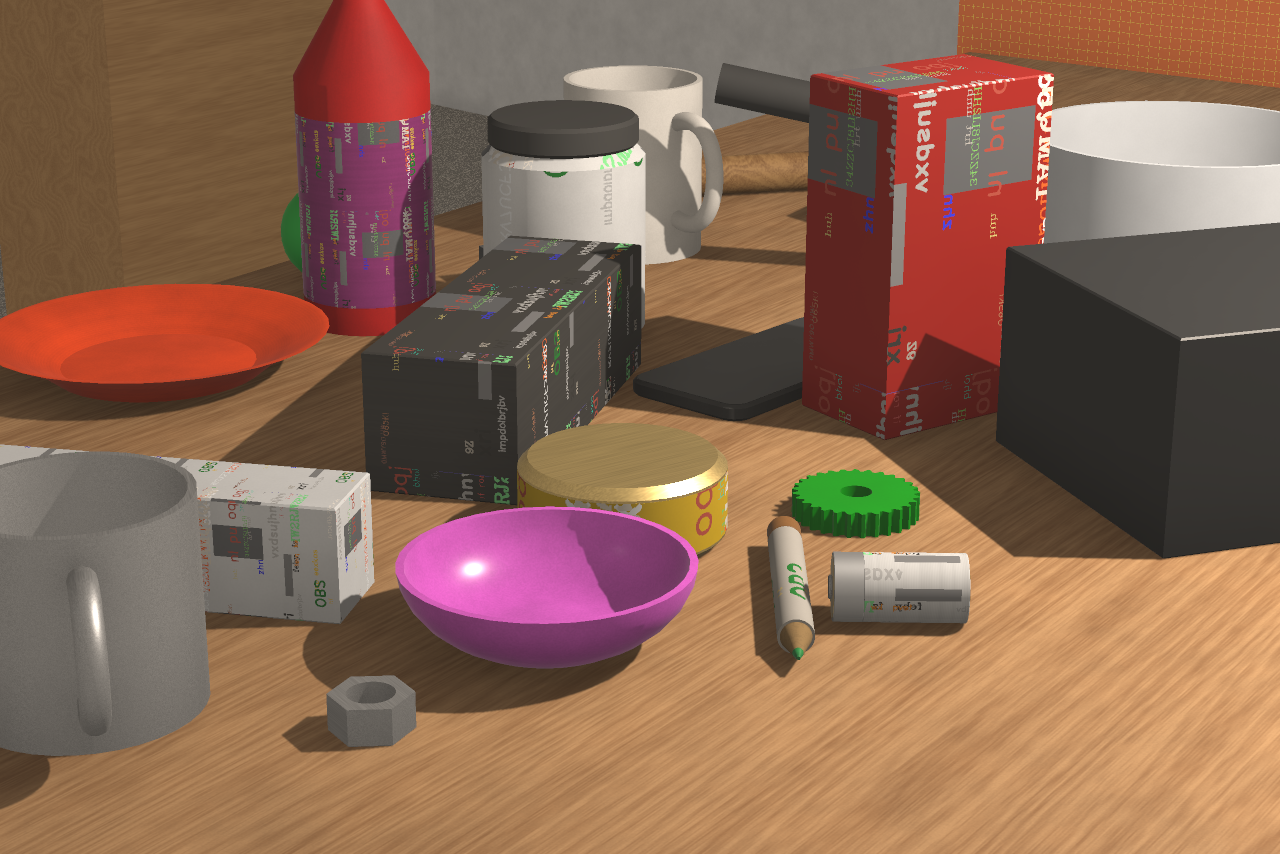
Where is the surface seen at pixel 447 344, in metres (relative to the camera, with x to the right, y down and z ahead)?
(-0.081, -0.035, 0.975)

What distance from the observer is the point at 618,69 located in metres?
1.373

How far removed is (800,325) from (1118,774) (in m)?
0.480

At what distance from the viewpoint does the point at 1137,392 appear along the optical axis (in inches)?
36.24

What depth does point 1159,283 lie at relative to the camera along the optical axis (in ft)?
3.147

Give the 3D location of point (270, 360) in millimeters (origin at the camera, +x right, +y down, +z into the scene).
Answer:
(-181, -33, 1128)

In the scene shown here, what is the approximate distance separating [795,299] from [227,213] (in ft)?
8.088

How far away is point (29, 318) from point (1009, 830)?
2.126ft

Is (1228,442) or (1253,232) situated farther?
(1253,232)

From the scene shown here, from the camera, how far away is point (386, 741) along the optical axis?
76.3 cm

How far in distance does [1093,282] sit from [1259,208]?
23.6cm

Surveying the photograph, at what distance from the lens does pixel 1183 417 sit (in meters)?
0.897

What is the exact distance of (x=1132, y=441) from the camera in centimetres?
92.8

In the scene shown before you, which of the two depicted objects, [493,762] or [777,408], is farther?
[777,408]

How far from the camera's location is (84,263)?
3.497 meters

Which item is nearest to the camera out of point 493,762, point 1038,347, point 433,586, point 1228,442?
point 493,762

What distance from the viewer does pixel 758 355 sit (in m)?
1.142
